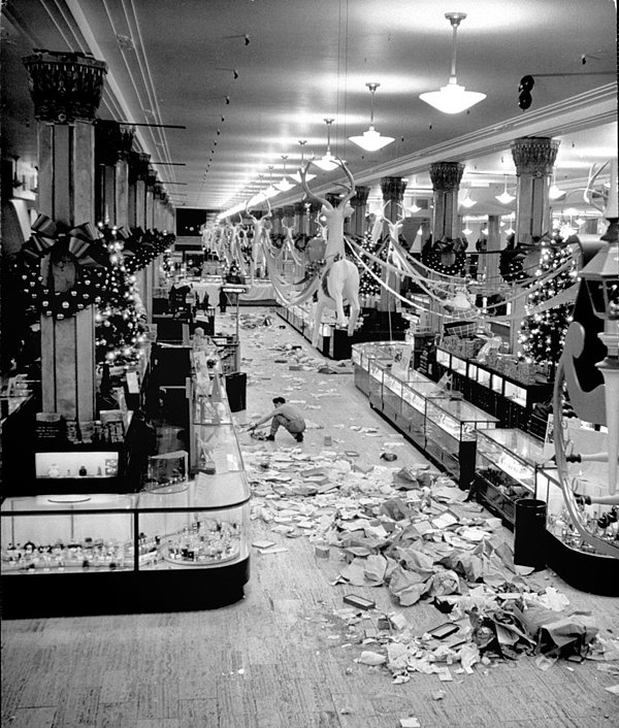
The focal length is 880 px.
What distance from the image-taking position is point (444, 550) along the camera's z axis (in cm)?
957

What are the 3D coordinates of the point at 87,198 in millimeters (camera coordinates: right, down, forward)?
(-2417, -1800, 9617)

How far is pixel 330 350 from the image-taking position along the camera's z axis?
24.8m

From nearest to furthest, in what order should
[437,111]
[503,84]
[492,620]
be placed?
[492,620], [503,84], [437,111]

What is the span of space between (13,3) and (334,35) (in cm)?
335

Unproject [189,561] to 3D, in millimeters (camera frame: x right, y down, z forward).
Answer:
(-1094, 1799, 8055)

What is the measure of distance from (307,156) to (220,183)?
13.1 m

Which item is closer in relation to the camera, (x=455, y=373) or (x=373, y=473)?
(x=373, y=473)

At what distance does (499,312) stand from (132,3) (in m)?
26.4

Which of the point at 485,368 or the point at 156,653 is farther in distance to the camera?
the point at 485,368

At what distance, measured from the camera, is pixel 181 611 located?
7996 millimetres

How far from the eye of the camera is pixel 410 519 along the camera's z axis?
34.5 ft

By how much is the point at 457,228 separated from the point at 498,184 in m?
8.21

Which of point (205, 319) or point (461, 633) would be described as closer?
point (461, 633)

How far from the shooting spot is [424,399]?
1440 centimetres

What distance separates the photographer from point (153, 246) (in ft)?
64.9

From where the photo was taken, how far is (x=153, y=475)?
895 centimetres

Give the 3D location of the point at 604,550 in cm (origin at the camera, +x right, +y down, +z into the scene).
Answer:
(65, 41, 196)

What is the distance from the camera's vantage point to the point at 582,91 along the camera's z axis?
12258 millimetres

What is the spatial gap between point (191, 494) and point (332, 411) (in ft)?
29.7

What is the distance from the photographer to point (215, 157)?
78.7 feet

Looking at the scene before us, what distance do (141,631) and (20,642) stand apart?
3.25 ft

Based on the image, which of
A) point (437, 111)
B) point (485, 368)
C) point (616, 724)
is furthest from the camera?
point (485, 368)
